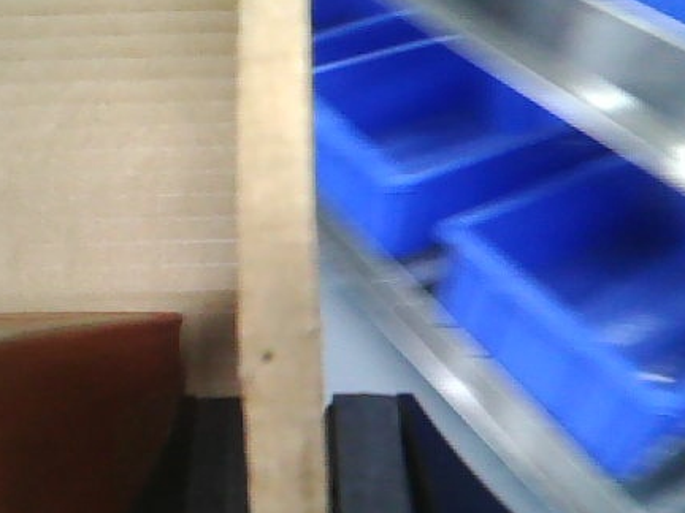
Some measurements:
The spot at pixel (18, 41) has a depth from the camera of 10.9 in.
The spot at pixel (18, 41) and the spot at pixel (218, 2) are 2.9 in apart.
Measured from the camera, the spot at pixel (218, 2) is 10.8 in away.
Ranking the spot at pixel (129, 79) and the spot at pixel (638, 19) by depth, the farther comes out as the spot at pixel (638, 19).
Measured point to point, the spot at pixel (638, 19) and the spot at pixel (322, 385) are 24.8 in apart.
